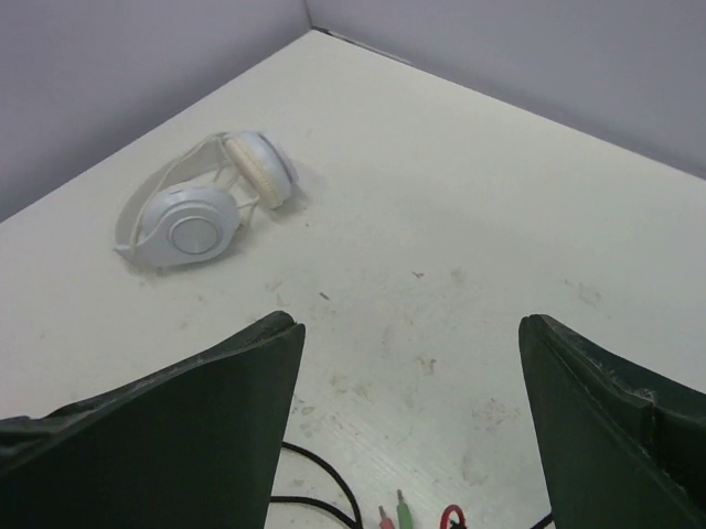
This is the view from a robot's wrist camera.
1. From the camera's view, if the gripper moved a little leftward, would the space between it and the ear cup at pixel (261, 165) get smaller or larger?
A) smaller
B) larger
A)
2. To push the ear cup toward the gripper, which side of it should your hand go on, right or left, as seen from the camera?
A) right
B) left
B)
